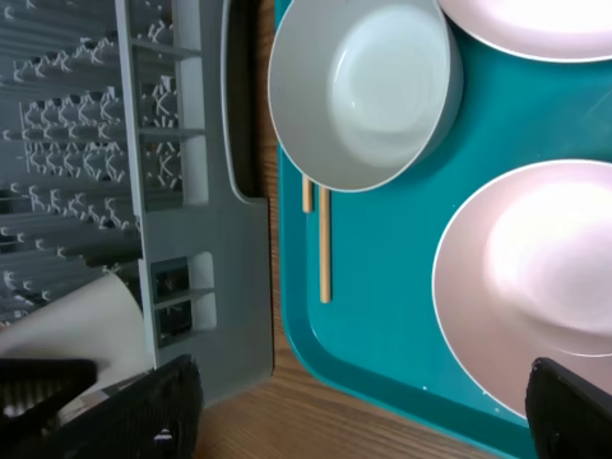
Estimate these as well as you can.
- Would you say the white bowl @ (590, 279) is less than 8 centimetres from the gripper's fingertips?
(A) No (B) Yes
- A
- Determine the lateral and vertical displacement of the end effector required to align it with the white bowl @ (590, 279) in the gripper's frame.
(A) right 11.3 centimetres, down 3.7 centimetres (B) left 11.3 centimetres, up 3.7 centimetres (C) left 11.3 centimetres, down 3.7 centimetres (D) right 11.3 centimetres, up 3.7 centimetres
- A
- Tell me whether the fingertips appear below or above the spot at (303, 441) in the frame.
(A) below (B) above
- B
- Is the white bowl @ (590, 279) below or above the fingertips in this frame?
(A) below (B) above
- B
